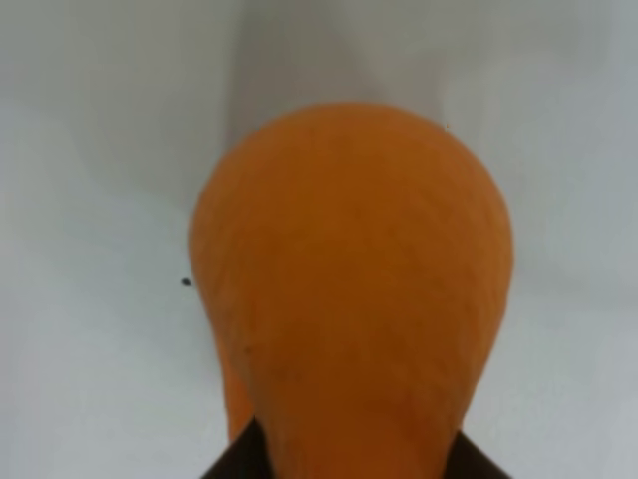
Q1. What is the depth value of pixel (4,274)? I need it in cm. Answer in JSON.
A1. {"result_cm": 14.6}

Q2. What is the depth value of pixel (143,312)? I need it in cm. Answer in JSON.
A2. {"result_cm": 15.1}

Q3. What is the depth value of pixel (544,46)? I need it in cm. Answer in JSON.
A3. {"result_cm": 13.0}

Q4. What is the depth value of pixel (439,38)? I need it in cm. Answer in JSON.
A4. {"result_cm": 12.9}

